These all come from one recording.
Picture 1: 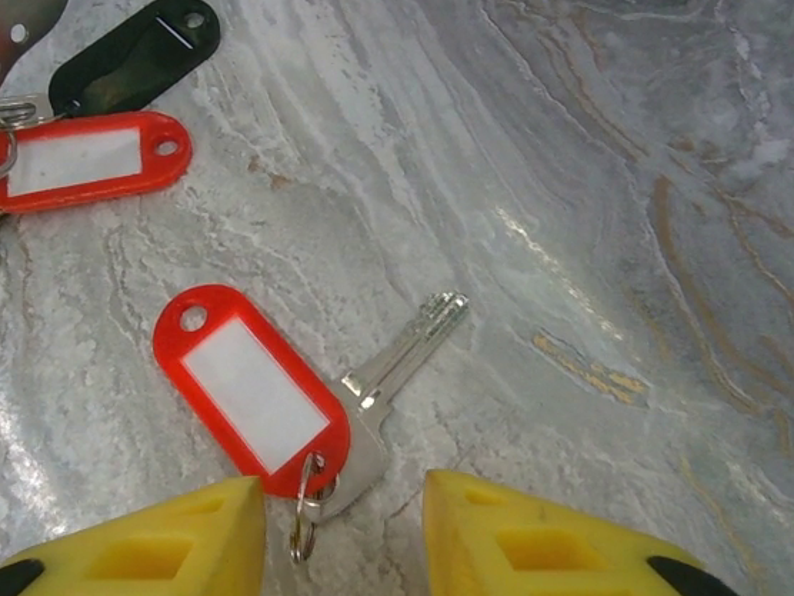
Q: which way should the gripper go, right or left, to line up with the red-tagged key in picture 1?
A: Left.
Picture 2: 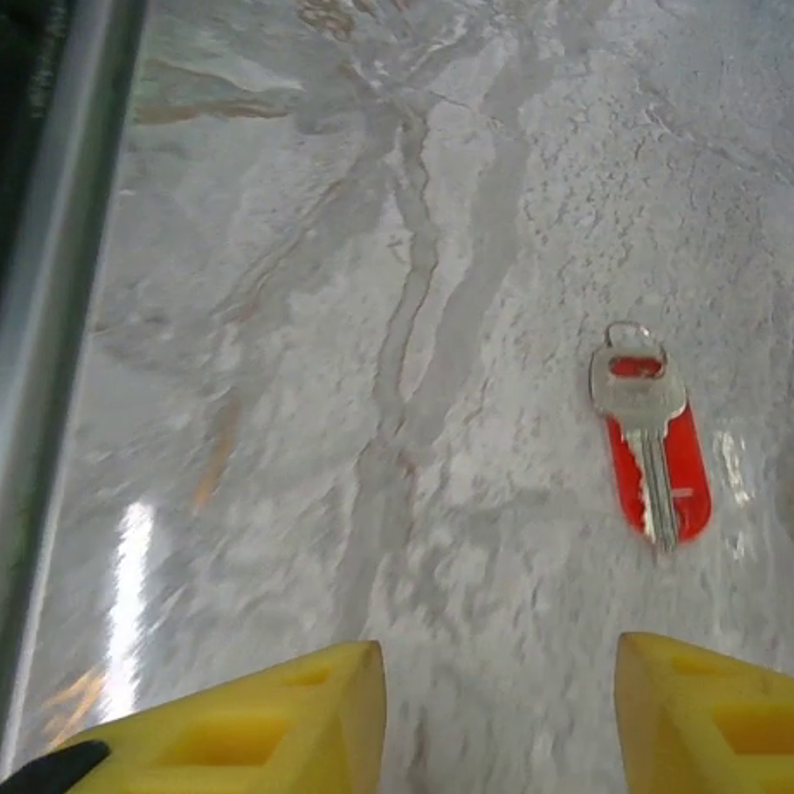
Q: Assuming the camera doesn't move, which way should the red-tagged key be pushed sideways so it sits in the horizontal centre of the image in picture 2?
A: Left.
